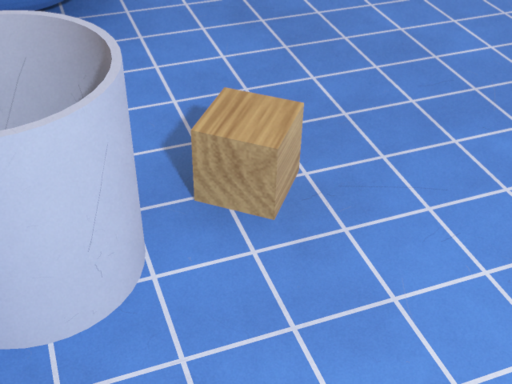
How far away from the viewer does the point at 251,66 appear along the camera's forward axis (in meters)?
0.363

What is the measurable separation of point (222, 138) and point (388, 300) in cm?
8.5

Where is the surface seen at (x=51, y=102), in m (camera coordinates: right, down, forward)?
(-0.076, -0.033, 0.241)

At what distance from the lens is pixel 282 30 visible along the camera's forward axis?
40.0cm

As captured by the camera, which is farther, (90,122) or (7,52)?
(7,52)

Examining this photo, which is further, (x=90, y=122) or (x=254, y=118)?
(x=254, y=118)

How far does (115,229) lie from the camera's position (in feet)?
0.685

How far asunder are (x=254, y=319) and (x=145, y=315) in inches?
1.48

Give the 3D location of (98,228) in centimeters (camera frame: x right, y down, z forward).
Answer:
(-4.9, 1.1, 20.0)

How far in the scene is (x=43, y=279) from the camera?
0.644 feet

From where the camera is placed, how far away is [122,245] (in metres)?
0.216

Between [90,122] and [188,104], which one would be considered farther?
[188,104]

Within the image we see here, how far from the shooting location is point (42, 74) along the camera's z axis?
23.4cm

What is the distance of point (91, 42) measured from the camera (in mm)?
216

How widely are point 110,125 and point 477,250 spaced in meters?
0.148

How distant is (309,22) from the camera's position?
0.411 metres

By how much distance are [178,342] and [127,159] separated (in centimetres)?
6.2
